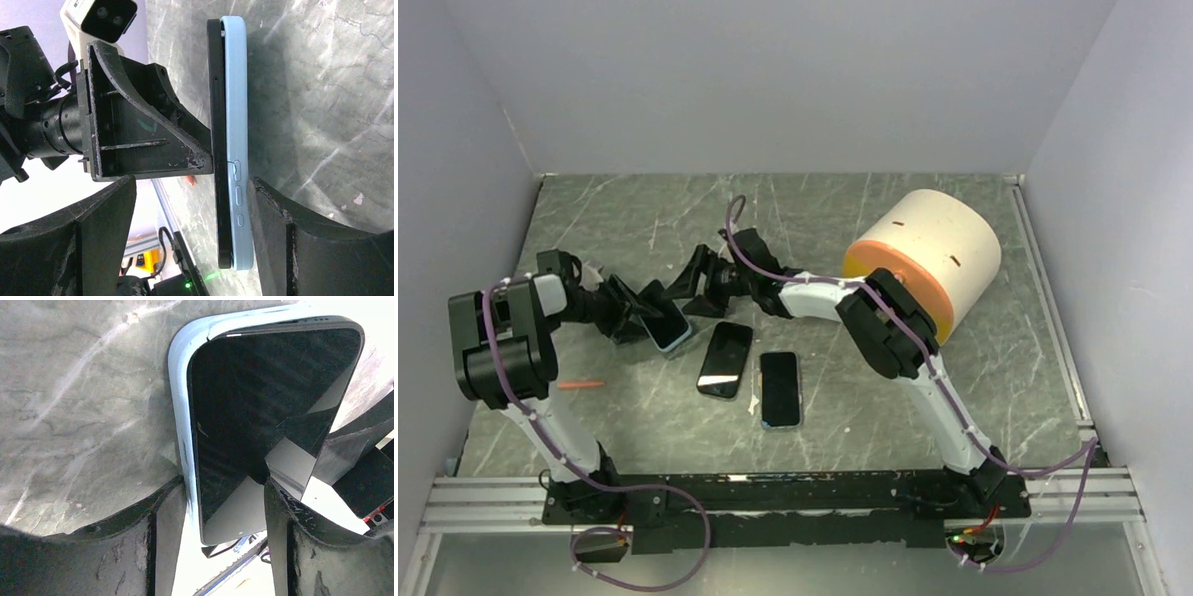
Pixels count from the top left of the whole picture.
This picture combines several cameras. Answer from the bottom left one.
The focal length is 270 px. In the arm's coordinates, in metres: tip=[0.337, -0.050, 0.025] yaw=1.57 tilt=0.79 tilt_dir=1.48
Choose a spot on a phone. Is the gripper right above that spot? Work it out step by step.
Phone: pixel (265, 392)
Going straight down, the gripper lands at: (224, 480)
Error right in the image ≈ 0.028 m
Error up in the image ≈ 0.047 m
Image right, in the arm's axes = (cos(yaw), sin(yaw)) = (cos(1.57), sin(1.57)) = (0.001, 1.000)
Image up, in the arm's axes = (-sin(yaw), cos(yaw)) = (-1.000, 0.001)
Move = error right * image right + error up * image up = 0.028 * (0.001, 1.000) + 0.047 * (-1.000, 0.001) = (-0.047, 0.028) m
Goal = tip + move = (0.337, -0.050) + (-0.047, 0.028) = (0.290, -0.022) m
Distance to move = sqrt((-0.047)^2 + 0.028^2) = 0.055 m
Lined up (within 0.02 m)? 0.055 >= 0.02, so no
